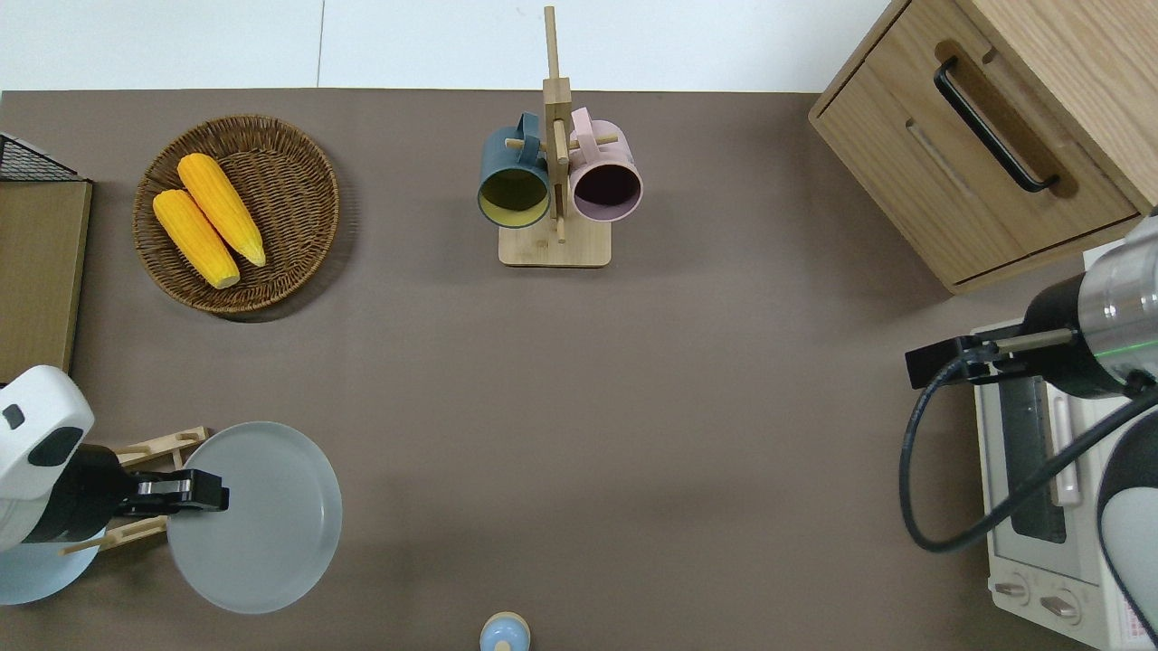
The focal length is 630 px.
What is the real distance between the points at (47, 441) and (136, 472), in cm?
11.2
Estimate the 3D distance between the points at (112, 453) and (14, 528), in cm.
8.3
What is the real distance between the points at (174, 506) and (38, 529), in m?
0.103
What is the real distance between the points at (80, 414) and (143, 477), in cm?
9.7
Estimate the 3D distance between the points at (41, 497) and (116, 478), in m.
0.056
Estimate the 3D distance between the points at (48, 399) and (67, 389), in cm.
1.3
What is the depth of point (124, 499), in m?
0.491
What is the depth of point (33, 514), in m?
0.432
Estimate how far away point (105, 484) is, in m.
0.479
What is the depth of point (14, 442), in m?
0.419
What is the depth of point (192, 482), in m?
0.520
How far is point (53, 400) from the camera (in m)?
0.433
